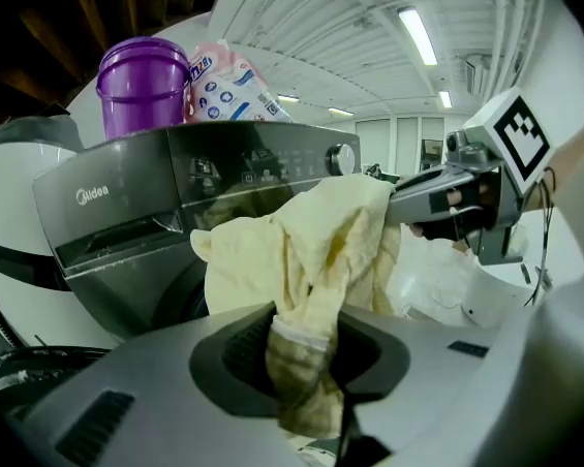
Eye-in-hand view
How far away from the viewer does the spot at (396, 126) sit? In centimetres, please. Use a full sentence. The spot at (396, 126) appears at a camera distance of 365.5 centimetres.
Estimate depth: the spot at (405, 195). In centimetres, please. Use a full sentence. From the viewpoint of this photo, the spot at (405, 195) is 12.1 centimetres away.
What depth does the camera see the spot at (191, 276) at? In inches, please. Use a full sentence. From the lens, the spot at (191, 276) is about 7.3 inches away.
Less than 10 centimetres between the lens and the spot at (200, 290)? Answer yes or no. no
